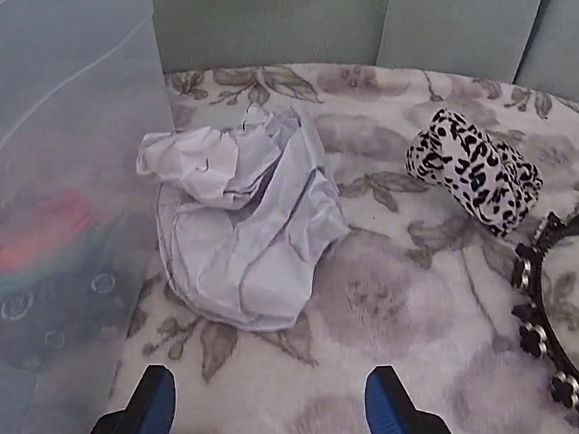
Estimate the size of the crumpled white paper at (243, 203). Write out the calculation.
Physical span ≈ 8.3 cm
Endpoints: (223, 129), (278, 330)
Apparent span = √((278 - 223)² + (330 - 129)²) = 208 px
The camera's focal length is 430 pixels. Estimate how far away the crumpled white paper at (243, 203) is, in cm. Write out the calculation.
Depth = focal length × physical span / apparent span = 430 × 8.3 / 208 = 17.2 cm
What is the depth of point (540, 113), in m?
0.265
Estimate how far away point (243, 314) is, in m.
0.165
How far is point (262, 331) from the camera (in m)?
0.186
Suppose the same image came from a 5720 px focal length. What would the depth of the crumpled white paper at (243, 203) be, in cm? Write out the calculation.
Depth = focal length × physical span / apparent span = 5720 × 8.3 / 208 = 228.3 cm
